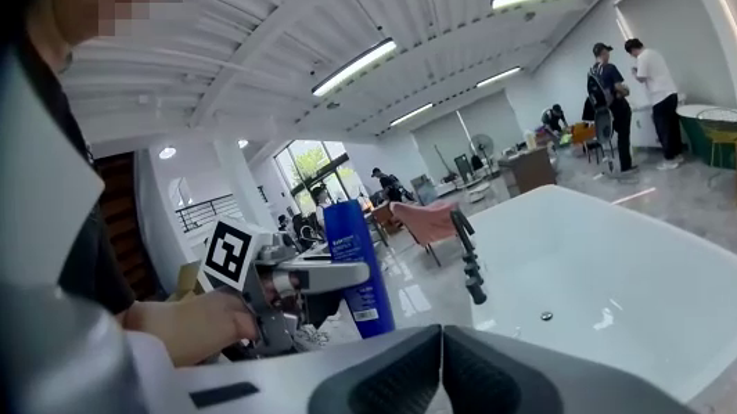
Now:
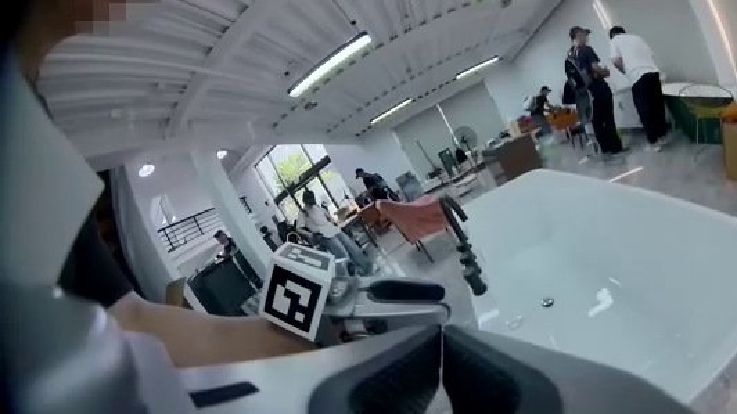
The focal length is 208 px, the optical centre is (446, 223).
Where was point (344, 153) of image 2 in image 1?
[362, 151]
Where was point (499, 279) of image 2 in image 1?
[499, 291]
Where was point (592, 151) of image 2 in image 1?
[607, 168]
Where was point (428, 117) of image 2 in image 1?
[447, 122]
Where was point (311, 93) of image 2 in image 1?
[334, 93]
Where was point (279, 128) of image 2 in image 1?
[301, 124]
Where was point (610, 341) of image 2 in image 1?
[601, 359]
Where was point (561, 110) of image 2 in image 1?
[579, 124]
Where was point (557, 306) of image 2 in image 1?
[556, 321]
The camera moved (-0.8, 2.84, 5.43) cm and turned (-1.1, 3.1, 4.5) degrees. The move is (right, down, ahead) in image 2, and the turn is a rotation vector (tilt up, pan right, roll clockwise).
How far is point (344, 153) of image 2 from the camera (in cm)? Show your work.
Match in image 1: (362, 151)
Lens distortion: too large to triangulate
Depth ≈ 487.9 cm
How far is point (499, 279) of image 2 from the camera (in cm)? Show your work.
Match in image 1: (499, 291)
Lens distortion: small
With the camera's turn undone = (499, 291) rotated by (1.1, -3.1, -4.5) degrees = (492, 282)
Disparity in x = 492 - 499 = -7 px, too small to triangulate
Depth ≈ 134.3 cm
